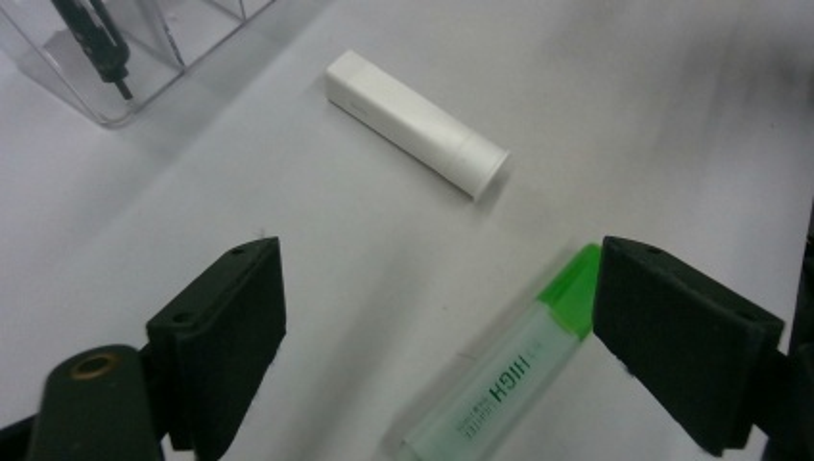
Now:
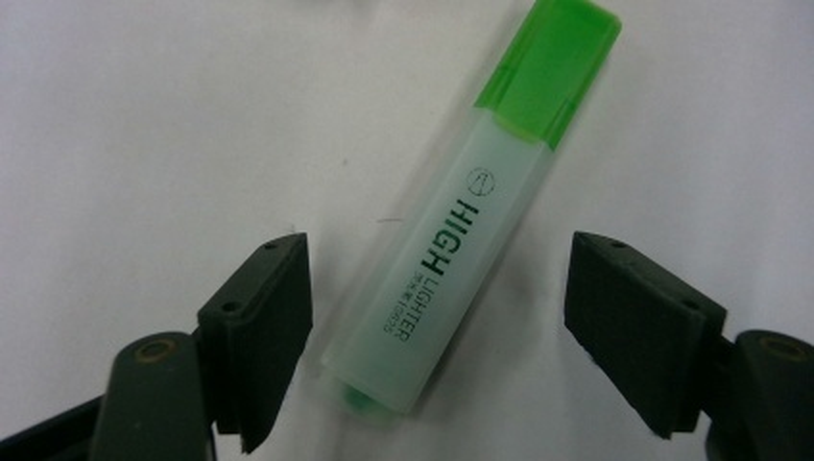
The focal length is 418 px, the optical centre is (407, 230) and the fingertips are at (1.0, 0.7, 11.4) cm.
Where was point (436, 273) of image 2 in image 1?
[496, 400]
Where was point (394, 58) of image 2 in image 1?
[490, 253]
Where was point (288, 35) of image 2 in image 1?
[429, 218]
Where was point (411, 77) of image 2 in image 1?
[498, 268]
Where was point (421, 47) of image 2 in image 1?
[507, 251]
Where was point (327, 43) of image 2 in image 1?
[451, 230]
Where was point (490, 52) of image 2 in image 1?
[549, 268]
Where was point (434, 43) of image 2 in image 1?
[516, 251]
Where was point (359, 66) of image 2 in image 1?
[468, 251]
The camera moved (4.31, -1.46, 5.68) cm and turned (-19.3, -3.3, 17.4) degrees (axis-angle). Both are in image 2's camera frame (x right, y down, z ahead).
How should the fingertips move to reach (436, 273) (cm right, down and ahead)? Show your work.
Same point in image 1: (496, 400)
Lens distortion: small
Without the rotation = (496, 400) rotated by (19.3, 3.3, -17.4) degrees = (539, 219)
Shift in x = 539 − 436 = 103 px
Pixels from centre = 539 − 407 = 132 px
Depth = (focal length × move right − pixels from centre × move ahead) ÷ shift = (418 × 4.31 − 132 × 5.68) ÷ 103 = (1801.58 − 749.76) ÷ 103 = 1051.82 ÷ 103 = 10.2 cm
Right of the camera = (x − centre x) × depth ÷ focal length = (436 − 407) × 10.2 ÷ 418 = 0.7 cm
Down from the camera = (y − centre y) × depth ÷ focal length = (273 − 230) × 10.2 ÷ 418 = 1.0 cm
Offset = (right, down, depth) − fingertips = (0.7, 1.0, 10.2) − (1.0, 0.7, 11.4) = (-0.3, 0.3, -1.2) cm
Is that point where the fingertips would close? yes
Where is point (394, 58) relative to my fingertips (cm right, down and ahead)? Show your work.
Same point in image 1: (490, 253)
Lens distortion: small
Without the rotation = (490, 253) rotated by (19.3, 3.3, -17.4) degrees = (501, 78)
Shift in x = 501 − 394 = 107 px
Pixels from centre = 501 − 407 = 94 px
Depth = (focal length × move right − pixels from centre × move ahead) ÷ shift = (418 × 4.31 − 94 × 5.68) ÷ 107 = (1801.58 − 533.92) ÷ 107 = 1267.66 ÷ 107 = 11.8 cm
Right of the camera = (x − centre x) × depth ÷ focal length = (394 − 407) × 11.8 ÷ 418 = -0.4 cm
Down from the camera = (y − centre y) × depth ÷ focal length = (58 − 230) × 11.8 ÷ 418 = -4.9 cm
Offset = (right, down, depth) − fingertips = (-0.4, -4.9, 11.8) − (1.0, 0.7, 11.4) = (-1.4, -5.6, 0.4) cm
Is that point where the fingertips would close? no
